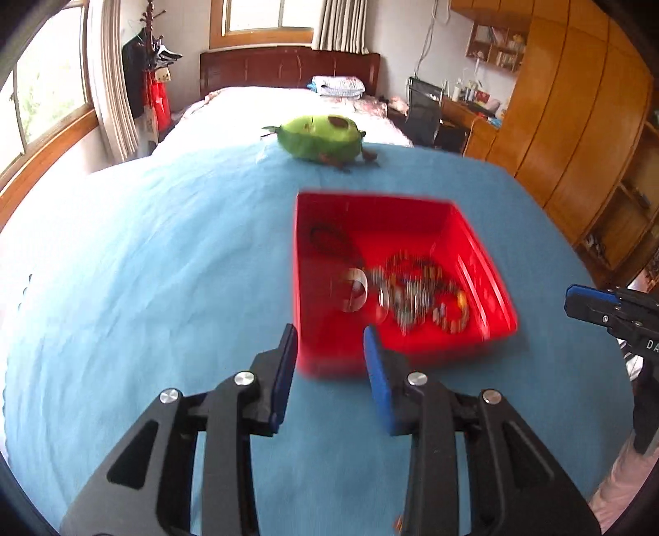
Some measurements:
nearest to cam (the point at (438, 233)|the blue blanket at (144, 268)): The blue blanket at (144, 268)
depth to the point at (166, 201): 15.6 inches
depth reading for the point at (259, 314): 11.1 inches
depth to the point at (266, 161): 19.6 inches
range to the point at (203, 225): 14.3 inches
the point at (332, 145) observed depth: 18.5 inches
